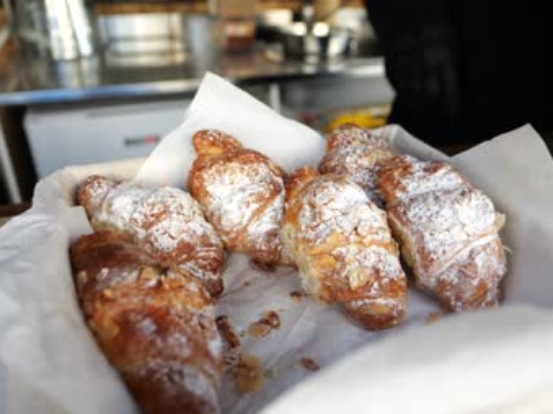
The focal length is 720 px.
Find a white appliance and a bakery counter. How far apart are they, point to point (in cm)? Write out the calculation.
White appliance: pixel (98, 132), depth: about 183.8 cm
Bakery counter: pixel (124, 87), depth: about 184.7 cm
Offset in the image plane: about 13.5 cm
Depth offset = 184.7 - 183.8 = 0.9 cm
Total distance = sqrt(offset in the image plane^2 + depth offset^2) = sqrt(13.5^2 + 0.9^2) = 13.5 cm
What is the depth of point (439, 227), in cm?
96.0
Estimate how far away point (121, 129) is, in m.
1.855
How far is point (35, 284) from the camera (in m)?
0.850
